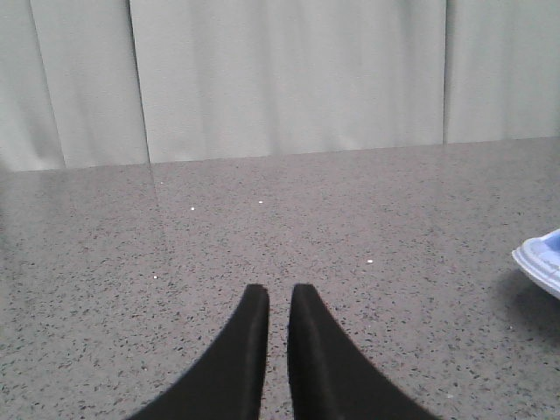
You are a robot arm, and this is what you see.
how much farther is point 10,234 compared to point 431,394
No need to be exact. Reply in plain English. Roughly 20 centimetres farther from the camera.
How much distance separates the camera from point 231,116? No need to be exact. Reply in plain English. 61 centimetres from the camera.
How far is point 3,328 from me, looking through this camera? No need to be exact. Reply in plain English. I'd estimate 28 centimetres.
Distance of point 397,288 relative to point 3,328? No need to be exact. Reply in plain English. Just about 26 centimetres.
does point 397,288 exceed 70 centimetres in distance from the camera nope
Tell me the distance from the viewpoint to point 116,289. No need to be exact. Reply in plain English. That's 31 centimetres.
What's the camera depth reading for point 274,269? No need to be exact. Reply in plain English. Its depth is about 33 centimetres.
